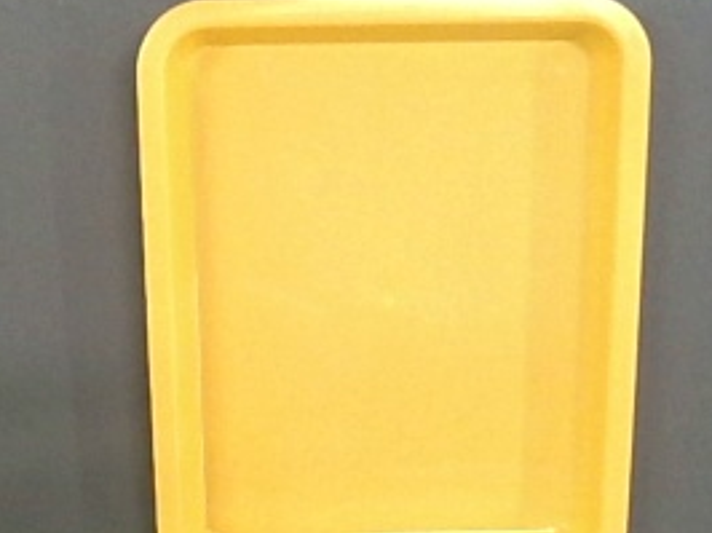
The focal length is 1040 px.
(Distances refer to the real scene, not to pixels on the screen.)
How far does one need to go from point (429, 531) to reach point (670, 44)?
0.309 meters

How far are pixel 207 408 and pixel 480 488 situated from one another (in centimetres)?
16.8

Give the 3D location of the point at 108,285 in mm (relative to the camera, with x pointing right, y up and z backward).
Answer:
(-141, -11, -580)

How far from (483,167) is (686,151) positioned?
0.113 meters

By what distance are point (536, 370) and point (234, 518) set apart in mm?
197

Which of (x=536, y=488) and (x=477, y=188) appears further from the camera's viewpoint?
(x=536, y=488)

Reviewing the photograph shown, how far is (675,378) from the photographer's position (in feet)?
2.021

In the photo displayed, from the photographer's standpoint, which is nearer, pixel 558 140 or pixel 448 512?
pixel 558 140

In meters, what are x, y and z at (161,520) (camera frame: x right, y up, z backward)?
(-0.111, -0.145, -0.582)

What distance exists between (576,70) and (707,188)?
10.1 centimetres

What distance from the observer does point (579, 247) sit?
1.948 feet

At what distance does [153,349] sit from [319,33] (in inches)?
7.53

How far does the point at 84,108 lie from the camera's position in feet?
1.837

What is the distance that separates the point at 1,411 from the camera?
58.9 centimetres

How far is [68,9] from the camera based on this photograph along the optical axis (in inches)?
21.62

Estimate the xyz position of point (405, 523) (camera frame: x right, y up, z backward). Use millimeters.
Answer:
(28, -152, -620)

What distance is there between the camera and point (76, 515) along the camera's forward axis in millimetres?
605

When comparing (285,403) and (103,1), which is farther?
(285,403)

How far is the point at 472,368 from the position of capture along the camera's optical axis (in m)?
0.604

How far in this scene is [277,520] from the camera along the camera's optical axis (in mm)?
613

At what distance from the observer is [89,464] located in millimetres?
599
